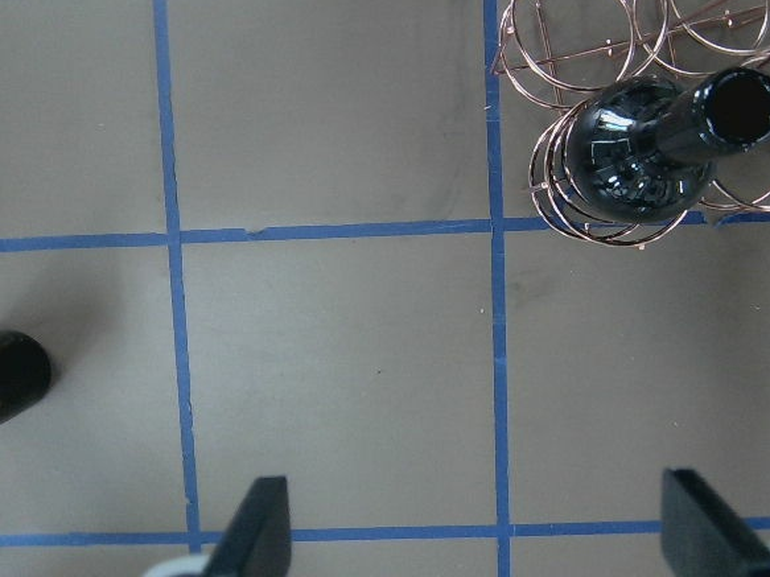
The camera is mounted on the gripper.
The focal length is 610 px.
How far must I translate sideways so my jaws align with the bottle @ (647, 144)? Right by 83 mm
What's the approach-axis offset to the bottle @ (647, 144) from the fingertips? Approx. 112 mm
